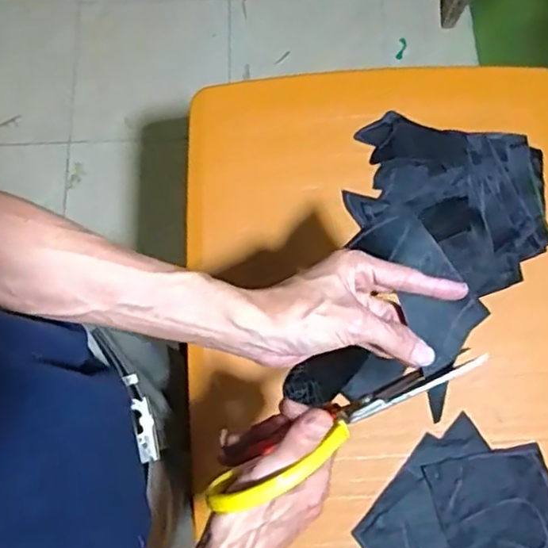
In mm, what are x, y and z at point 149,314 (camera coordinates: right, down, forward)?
(-85, 26, 421)

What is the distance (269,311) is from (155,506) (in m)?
0.26

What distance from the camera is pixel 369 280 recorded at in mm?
459

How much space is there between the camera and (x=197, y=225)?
27.03 inches

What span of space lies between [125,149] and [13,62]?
1.360 feet

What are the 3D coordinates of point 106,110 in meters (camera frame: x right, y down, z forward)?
(-0.433, -0.424, 1.549)

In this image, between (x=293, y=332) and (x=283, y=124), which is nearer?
(x=293, y=332)

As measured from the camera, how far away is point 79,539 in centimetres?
37.5

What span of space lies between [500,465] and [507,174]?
0.32m

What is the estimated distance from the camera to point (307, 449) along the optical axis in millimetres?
410

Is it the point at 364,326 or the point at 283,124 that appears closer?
the point at 364,326

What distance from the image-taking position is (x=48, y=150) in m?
1.53

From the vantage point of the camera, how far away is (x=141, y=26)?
5.139 ft

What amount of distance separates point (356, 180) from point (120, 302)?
39.9cm

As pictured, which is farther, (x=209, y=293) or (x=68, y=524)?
(x=209, y=293)

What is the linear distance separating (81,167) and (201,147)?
0.92 meters

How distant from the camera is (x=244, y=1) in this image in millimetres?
1593

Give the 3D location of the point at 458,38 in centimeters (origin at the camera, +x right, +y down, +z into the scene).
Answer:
(47.9, -61.6, 157.0)

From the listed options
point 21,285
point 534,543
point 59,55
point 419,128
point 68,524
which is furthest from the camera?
point 59,55

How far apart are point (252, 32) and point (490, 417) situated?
1.24 m

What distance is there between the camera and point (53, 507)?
0.34 m

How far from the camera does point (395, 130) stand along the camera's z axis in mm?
743

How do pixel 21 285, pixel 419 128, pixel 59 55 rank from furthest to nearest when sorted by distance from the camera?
pixel 59 55 > pixel 419 128 > pixel 21 285
